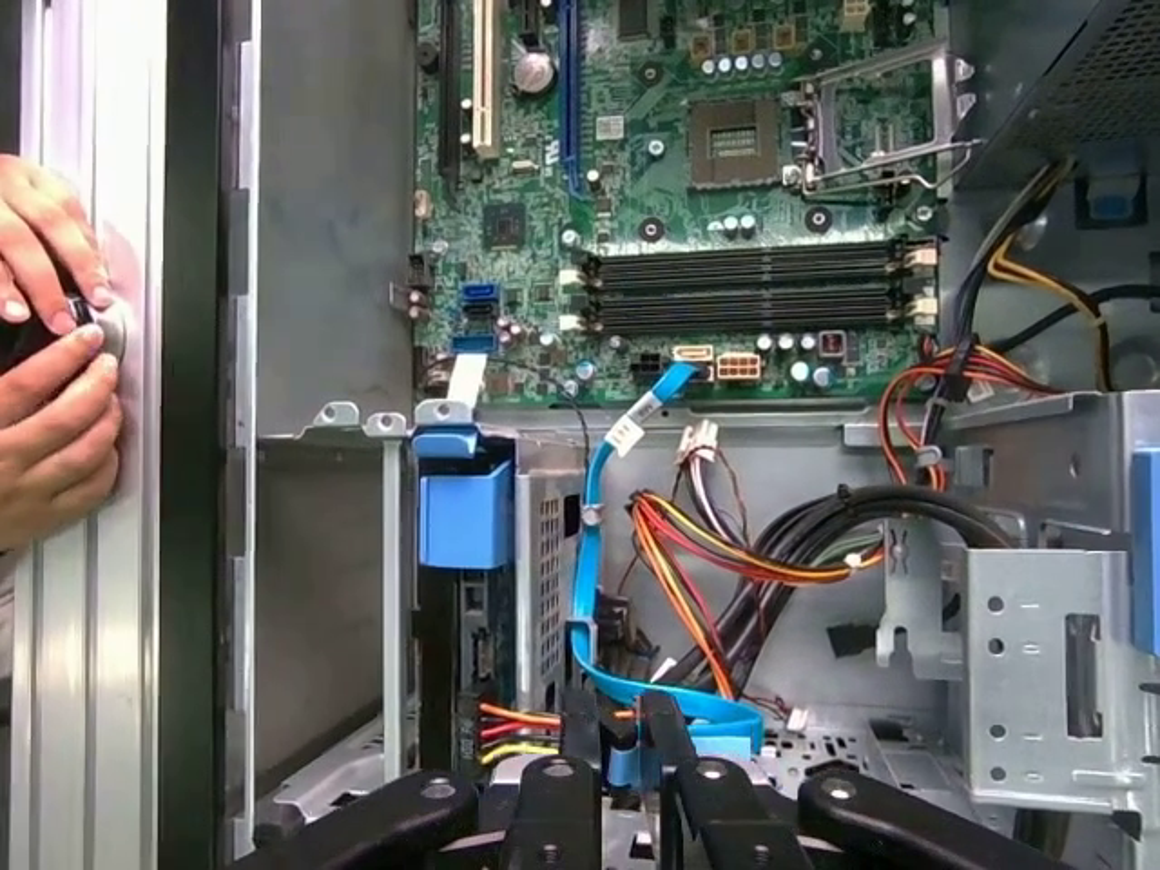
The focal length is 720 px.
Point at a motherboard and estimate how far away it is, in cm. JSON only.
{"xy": [658, 182], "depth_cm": 33.4}
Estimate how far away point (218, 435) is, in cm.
20.4
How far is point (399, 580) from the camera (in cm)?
21.0
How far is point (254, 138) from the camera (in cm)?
20.8
